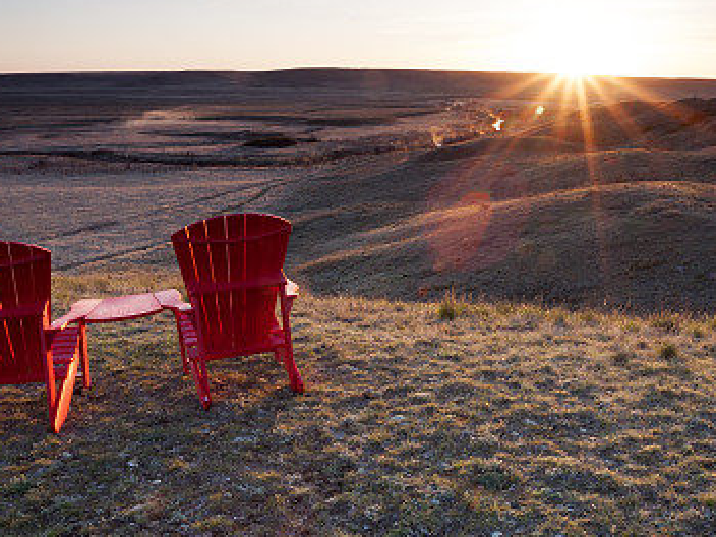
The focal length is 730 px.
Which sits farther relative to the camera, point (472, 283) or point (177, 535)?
point (472, 283)

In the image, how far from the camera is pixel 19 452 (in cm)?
545

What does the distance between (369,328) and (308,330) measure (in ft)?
2.44

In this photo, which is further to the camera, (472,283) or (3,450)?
(472,283)

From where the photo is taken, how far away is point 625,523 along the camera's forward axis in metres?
4.05

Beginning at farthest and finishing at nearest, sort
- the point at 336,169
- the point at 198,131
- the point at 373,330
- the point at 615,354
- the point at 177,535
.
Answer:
the point at 198,131 > the point at 336,169 > the point at 373,330 > the point at 615,354 > the point at 177,535

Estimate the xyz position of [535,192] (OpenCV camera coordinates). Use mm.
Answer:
(6189, -2578, 24692)

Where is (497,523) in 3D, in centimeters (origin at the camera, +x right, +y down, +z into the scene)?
(82, 149, 411)

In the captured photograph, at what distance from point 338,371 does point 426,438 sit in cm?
177

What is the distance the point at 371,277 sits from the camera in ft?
51.9

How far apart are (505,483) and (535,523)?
50cm

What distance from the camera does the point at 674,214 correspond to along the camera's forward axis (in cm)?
1545

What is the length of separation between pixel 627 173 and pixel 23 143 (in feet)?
173

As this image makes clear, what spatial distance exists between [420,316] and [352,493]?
5.06m

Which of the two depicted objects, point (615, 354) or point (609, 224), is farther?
point (609, 224)

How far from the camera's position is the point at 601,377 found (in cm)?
646

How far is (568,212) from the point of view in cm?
1788

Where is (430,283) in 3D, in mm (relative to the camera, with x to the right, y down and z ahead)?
(1495, 331, 14471)

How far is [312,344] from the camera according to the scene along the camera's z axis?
7.78 m

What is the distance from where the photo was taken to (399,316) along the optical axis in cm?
953

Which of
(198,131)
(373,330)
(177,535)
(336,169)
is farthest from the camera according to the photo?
(198,131)

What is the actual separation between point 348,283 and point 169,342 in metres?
7.94

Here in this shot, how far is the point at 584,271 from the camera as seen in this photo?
45.3ft
